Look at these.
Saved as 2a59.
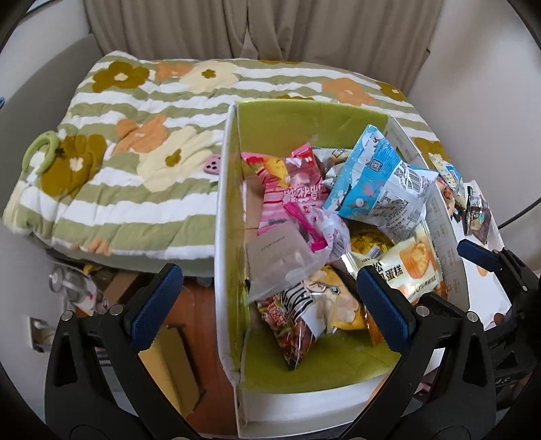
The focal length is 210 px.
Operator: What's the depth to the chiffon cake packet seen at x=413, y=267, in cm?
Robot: 17.8
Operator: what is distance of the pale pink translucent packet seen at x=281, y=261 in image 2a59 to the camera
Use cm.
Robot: 21.4
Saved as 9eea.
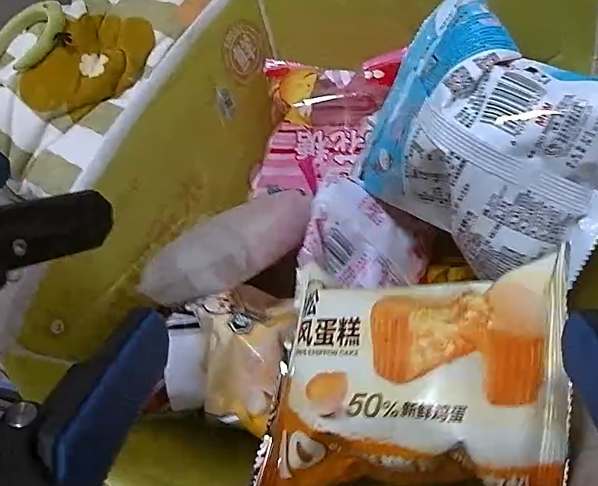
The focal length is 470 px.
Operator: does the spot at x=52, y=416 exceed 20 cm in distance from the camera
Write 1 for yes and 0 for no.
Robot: 0
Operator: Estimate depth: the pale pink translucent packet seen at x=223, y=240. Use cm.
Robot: 23.4
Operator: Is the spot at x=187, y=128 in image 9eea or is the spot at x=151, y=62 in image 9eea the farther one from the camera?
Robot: spot at x=151, y=62 in image 9eea
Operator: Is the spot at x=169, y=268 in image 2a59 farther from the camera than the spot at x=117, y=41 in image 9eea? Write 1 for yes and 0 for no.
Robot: 0
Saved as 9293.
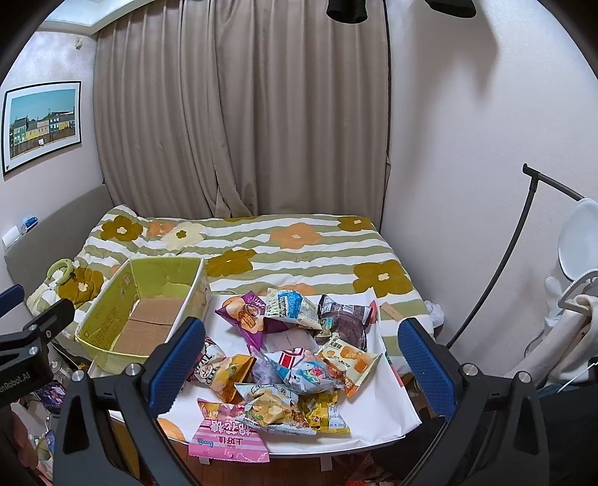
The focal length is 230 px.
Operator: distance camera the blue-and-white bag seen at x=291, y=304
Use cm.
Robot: 48.8
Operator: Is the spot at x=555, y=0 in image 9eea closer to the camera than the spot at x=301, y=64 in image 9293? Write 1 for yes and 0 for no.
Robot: 1
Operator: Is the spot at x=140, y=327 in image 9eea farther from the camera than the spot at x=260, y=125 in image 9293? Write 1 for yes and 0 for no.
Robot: 0
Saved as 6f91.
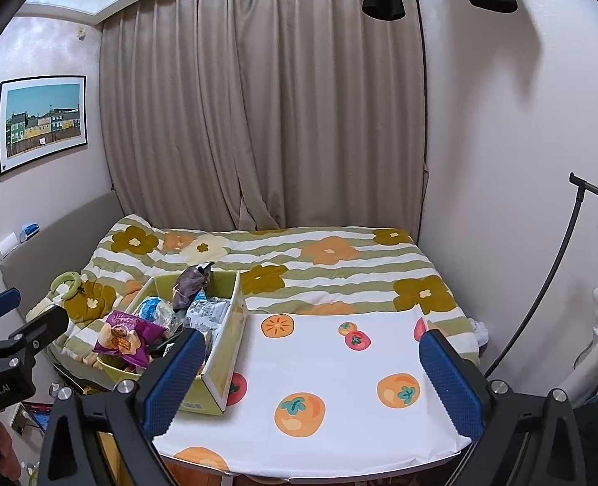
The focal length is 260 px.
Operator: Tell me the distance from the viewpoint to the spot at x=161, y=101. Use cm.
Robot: 133.9
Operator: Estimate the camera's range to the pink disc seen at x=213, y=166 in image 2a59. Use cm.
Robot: 60.7
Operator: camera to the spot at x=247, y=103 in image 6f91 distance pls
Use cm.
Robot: 137.7
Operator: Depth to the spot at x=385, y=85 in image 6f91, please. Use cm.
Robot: 131.1
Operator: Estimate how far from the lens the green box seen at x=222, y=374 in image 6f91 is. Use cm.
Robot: 40.3
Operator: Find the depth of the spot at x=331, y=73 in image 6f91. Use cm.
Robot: 125.4
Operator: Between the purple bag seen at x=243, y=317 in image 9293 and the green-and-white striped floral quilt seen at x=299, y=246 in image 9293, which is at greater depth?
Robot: green-and-white striped floral quilt
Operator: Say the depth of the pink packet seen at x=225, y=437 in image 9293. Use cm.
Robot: 25.7
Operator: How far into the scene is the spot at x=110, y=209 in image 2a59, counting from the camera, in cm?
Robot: 49.4
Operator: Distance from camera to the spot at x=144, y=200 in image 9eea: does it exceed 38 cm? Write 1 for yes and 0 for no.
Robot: 0
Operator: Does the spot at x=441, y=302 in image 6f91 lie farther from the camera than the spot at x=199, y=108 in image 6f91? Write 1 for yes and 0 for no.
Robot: 0
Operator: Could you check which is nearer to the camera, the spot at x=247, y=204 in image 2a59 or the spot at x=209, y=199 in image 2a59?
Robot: spot at x=247, y=204 in image 2a59
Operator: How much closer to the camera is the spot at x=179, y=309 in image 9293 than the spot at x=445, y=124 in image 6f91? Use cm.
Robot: 63.3
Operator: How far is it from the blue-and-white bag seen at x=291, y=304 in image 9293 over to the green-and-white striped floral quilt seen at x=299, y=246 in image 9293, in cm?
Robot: 74.5
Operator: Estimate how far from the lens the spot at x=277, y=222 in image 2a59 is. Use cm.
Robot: 27.3
